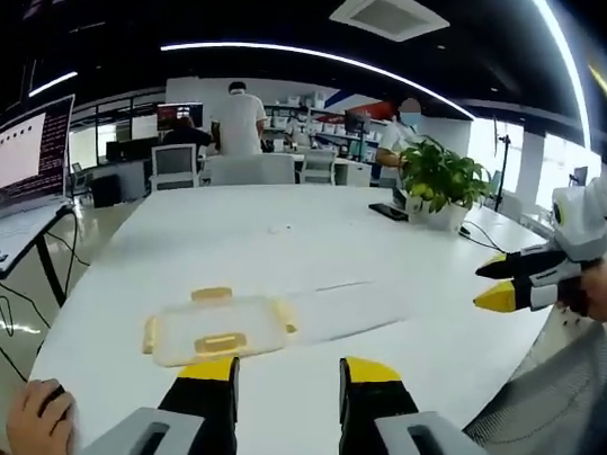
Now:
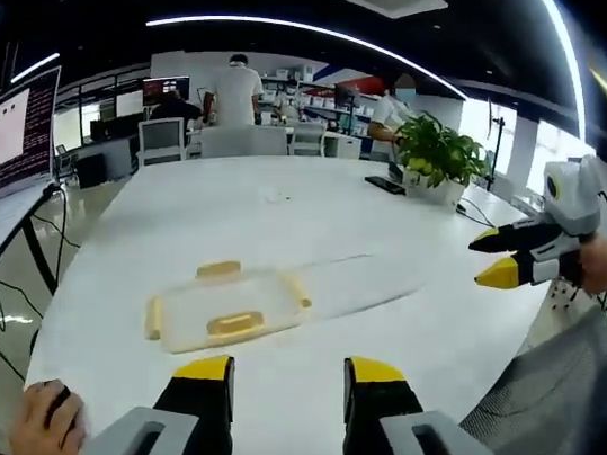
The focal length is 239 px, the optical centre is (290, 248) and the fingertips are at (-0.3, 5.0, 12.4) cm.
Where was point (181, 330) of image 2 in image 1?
[173, 346]
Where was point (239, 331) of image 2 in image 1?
[223, 351]
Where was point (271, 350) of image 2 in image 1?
[256, 371]
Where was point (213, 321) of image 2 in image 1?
[201, 340]
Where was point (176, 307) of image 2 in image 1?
[170, 326]
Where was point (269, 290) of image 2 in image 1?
[255, 315]
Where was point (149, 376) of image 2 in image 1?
[141, 385]
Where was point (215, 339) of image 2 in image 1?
[202, 357]
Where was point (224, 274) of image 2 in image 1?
[216, 298]
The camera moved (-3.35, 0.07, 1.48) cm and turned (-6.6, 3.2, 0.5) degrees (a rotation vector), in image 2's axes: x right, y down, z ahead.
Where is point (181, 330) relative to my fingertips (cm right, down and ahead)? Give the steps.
Same point in image 1: (173, 346)
Lens distortion: too large to triangulate
Depth by eye ≈ 24.4 cm
Right of the camera ≈ -12.5 cm
Down from the camera ≈ 9.5 cm
From the fingertips = (right, down, depth) − fingertips = (-12.5, 9.5, 24.4) − (-0.3, 5.0, 12.4) = (-12.2, 4.5, 12.0) cm
Between the fingers? no
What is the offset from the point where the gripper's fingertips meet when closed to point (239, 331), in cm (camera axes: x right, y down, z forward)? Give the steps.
Same point in image 1: (223, 351)
Lens distortion: too large to triangulate
Depth by eye ≈ 23.8 cm
Right of the camera ≈ -5.4 cm
Down from the camera ≈ 8.8 cm
From the fingertips = (right, down, depth) − fingertips = (-5.4, 8.8, 23.8) − (-0.3, 5.0, 12.4) = (-5.1, 3.8, 11.4) cm
Between the fingers? no
